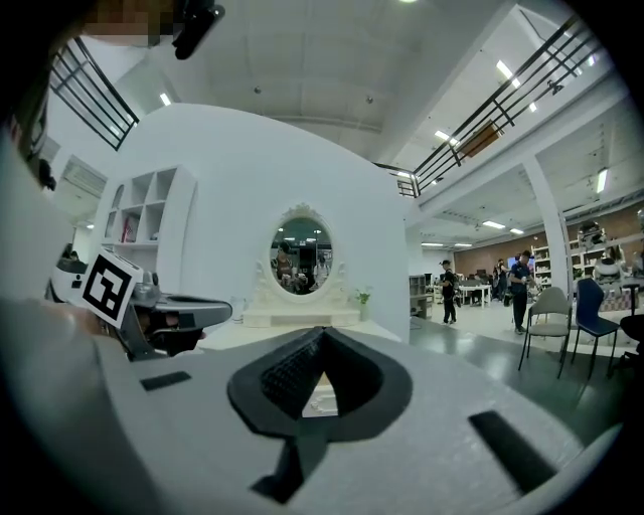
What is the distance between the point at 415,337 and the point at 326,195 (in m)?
2.923

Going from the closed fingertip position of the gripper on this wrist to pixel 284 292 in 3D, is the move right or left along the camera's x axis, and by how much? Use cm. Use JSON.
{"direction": "left", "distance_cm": 26.4}

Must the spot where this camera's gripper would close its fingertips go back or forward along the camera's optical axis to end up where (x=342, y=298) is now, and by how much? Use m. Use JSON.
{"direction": "forward", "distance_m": 0.934}

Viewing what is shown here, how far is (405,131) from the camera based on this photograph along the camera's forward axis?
3.480 meters

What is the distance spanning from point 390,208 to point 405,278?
63.5 centimetres

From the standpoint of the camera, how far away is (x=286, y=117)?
3.862 meters

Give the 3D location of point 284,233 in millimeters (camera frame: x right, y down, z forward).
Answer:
(-295, -140, 1101)

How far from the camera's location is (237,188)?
1.097 metres

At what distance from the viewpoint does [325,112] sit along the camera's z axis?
3.807 meters

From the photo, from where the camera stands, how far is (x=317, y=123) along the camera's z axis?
4.168 m

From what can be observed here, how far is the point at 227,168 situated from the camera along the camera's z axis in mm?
1108

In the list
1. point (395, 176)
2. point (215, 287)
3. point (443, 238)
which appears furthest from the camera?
point (443, 238)

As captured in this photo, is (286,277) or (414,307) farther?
(414,307)

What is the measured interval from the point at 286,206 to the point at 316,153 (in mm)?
627

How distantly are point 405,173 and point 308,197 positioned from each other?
3.697m

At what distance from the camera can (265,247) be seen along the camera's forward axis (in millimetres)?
1034

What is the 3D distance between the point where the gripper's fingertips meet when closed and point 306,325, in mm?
932

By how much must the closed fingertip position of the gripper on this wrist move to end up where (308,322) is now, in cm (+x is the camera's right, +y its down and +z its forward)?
(-9.7, 41.9, 85.5)

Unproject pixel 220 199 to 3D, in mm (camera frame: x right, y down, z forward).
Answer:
(-848, -437, 1068)

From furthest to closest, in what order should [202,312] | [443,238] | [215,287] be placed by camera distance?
1. [443,238]
2. [215,287]
3. [202,312]

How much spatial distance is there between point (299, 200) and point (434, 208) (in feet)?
10.212

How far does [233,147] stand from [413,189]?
3.863 meters

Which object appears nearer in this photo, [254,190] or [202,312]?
[202,312]

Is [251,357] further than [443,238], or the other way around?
[443,238]

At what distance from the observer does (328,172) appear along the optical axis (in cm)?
123.5

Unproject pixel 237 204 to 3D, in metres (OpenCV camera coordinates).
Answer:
(-0.684, -0.382, 1.080)

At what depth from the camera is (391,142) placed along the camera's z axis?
4175mm
